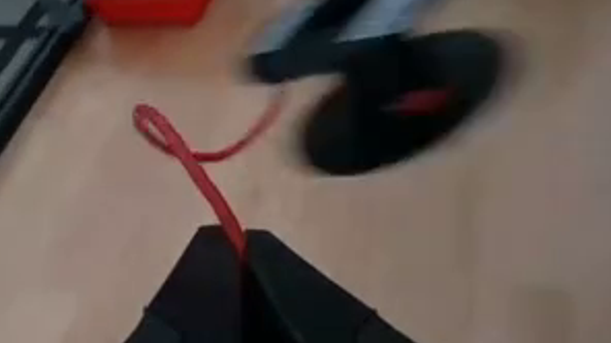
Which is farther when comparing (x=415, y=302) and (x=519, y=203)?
(x=519, y=203)

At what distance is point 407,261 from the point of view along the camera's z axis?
38.2cm

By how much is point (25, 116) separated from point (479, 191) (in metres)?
0.341

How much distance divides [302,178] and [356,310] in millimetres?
350

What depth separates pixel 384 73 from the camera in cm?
16.9

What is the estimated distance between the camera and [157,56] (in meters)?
0.531

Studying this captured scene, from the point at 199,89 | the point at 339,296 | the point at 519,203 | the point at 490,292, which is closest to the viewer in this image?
the point at 339,296

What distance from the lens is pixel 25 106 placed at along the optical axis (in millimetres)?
507

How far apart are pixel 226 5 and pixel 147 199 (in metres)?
0.206

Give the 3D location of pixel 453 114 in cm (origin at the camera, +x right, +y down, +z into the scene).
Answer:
(3.5, -1.4, 17.0)

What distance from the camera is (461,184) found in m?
0.410

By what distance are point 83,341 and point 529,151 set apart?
0.283 m

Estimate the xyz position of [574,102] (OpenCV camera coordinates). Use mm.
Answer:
(161, -43, 440)

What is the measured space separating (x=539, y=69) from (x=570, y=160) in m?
0.077

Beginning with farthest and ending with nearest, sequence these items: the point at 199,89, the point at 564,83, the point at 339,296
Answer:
the point at 199,89
the point at 564,83
the point at 339,296

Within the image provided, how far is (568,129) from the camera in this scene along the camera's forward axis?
16.83 inches

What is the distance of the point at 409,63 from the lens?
17.1cm

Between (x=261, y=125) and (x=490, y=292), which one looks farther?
(x=261, y=125)

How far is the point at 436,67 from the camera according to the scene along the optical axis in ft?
0.576

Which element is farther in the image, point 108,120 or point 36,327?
point 108,120

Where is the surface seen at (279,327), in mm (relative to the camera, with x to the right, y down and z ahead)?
(-3, 18, 78)

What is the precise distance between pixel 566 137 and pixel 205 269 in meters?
0.375

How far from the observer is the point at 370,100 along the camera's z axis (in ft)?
0.564
